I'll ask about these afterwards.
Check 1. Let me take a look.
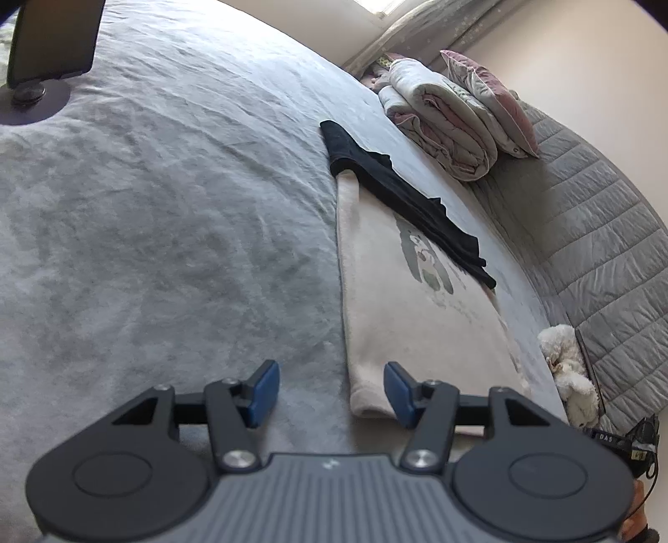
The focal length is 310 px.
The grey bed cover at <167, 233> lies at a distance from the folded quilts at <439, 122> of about 1.17 m.
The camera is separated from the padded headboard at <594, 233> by 0.81 m.
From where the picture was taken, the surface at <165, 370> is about 0.12 m away.
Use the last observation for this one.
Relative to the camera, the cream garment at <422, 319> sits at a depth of 0.30 m.
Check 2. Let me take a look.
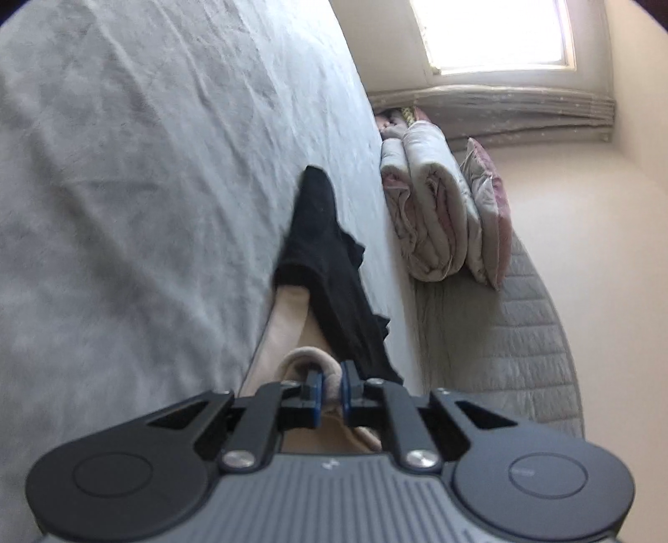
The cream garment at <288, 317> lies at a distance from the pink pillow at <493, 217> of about 1.05 m.
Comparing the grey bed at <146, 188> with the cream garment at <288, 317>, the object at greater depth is the cream garment.
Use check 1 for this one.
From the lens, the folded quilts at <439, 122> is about 1.01 m away.
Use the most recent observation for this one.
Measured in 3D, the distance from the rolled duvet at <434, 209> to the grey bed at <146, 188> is 1.03 m.
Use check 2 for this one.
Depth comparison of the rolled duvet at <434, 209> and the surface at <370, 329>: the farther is the rolled duvet at <434, 209>.
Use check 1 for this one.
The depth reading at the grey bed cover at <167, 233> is 0.16 m.
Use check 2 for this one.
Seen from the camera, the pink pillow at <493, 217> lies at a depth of 1.00 m.
